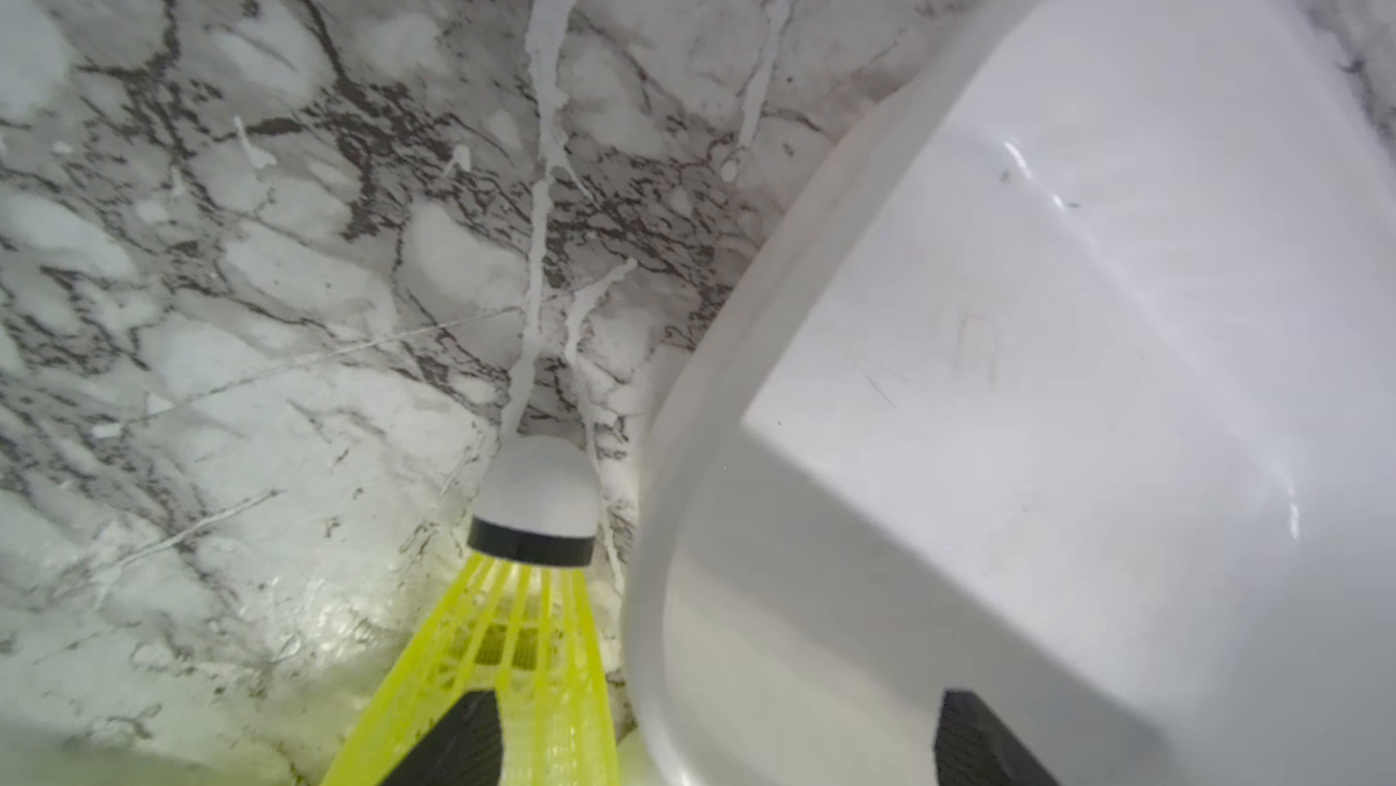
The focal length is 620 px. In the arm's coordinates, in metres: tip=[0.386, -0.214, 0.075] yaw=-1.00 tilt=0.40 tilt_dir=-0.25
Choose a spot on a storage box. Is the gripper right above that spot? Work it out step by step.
Storage box: pixel (1151, 378)
Going straight down, the gripper lands at: (629, 534)
Offset right in the image ≈ 0.156 m
Offset up in the image ≈ 0.028 m
Image right, in the arm's axes = (cos(yaw), sin(yaw)) = (cos(-1.00), sin(-1.00)) = (0.540, -0.841)
Image up, in the arm's axes = (-sin(yaw), cos(yaw)) = (0.841, 0.540)
Move = offset right × image right + offset up × image up = 0.156 × (0.540, -0.841) + 0.028 × (0.841, 0.540) = (0.108, -0.116) m
New position = tip + move = (0.386, -0.214) + (0.108, -0.116) = (0.494, -0.330) m
Length of the move = √(0.108² + (-0.116)²) = 0.158 m
Lined up (within 0.02 m)? 0.158 ≥ 0.02, so no
